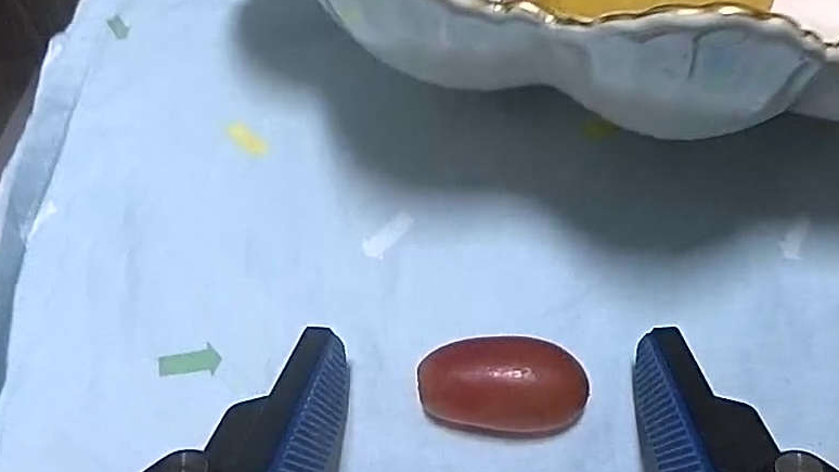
Q: What is the maximum extent of the red date at pixel (x=494, y=381)?
A: 3 cm
Q: So how far away from us is the red date at pixel (x=494, y=381) in this picture?
A: 11 cm
